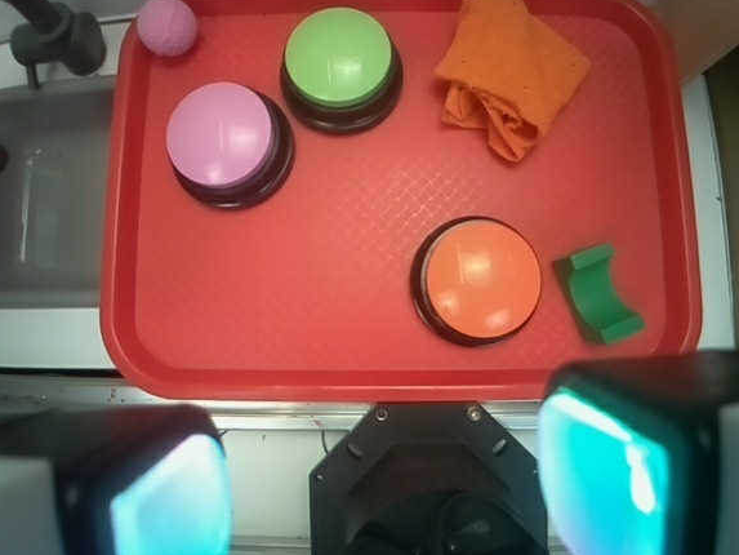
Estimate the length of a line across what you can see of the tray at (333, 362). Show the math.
Real size ≈ 41.4 cm
Edges: (107, 190), (690, 190)
Size in pixels = 690 - 107 = 583 px
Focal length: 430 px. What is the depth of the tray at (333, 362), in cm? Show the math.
Distance from the camera = focal length * real size / size in pixels = 430 * 41.4 / 583 = 30.5 cm
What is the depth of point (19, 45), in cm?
27.9
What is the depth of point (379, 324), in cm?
29.6
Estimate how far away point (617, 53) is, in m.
0.317
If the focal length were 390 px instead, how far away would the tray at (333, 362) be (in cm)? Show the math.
Distance from the camera = focal length * real size / size in pixels = 390 * 41.4 / 583 = 27.7 cm
